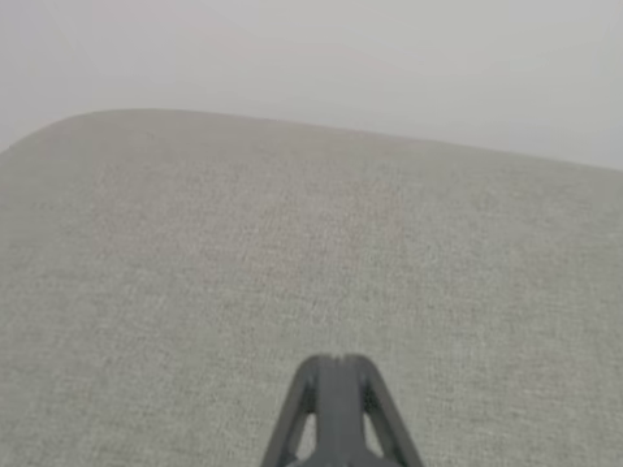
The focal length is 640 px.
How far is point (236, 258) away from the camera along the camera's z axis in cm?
31.9

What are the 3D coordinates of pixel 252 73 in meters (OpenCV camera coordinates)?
(-0.058, -0.159, 0.645)

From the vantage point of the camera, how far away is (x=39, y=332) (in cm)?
27.0

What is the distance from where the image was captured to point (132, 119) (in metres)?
0.515

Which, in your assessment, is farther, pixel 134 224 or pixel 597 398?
pixel 134 224

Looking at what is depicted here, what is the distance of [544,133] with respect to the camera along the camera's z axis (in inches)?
25.00

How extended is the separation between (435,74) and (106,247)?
0.401m

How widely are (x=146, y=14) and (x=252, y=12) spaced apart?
0.105 m

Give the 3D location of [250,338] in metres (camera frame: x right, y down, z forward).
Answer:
(-0.026, 0.044, 0.266)

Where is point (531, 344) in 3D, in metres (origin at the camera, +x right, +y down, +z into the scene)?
(0.095, 0.048, 0.269)

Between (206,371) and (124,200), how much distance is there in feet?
0.524

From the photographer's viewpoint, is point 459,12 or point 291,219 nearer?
point 291,219

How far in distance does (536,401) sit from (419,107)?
441 mm

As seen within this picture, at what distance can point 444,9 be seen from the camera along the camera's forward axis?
58.9 centimetres

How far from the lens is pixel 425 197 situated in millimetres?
386

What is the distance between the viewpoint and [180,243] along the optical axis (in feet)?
1.085

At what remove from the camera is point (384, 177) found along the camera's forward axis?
409mm

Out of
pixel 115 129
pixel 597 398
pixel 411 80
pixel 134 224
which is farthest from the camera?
pixel 411 80

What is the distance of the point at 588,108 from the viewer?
2.019ft

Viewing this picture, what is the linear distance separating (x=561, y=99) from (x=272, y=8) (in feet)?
0.951

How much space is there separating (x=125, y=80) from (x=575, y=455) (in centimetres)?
57.9

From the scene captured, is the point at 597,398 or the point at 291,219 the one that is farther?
the point at 291,219

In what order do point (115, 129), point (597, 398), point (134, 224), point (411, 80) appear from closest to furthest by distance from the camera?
point (597, 398)
point (134, 224)
point (115, 129)
point (411, 80)
